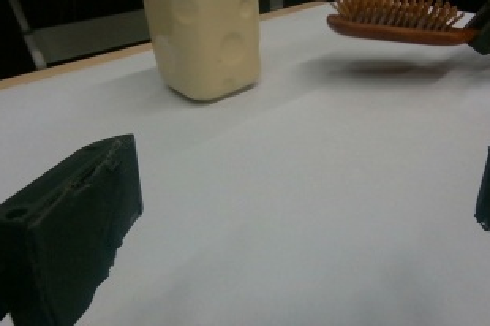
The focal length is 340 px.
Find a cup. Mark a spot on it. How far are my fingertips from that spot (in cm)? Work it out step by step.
Where the fingertips would meet: at (305, 159), depth ≈ 11.4 cm
Cup: at (201, 24), depth ≈ 27.4 cm
Ahead = object depth - fingertip depth = 27.4 - 11.4 = 16.0 cm
Right of the fingertips ≈ -7.0 cm
Down from the fingertips ≈ -9.7 cm
Straight-line distance = √(ahead² + right² + down²) = √(16.0² + (-7.0)² + (-9.7)²) = 20.0 cm
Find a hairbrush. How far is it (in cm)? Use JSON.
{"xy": [407, 21], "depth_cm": 32.0}
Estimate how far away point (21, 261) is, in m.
0.056
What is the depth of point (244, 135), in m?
0.270
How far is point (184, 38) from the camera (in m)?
0.280
